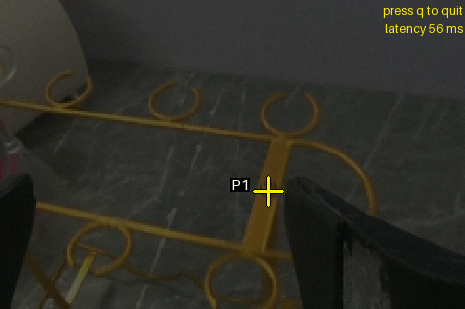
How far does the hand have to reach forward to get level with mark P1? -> About 54 mm, forward only.
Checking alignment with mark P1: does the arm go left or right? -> Should be right.
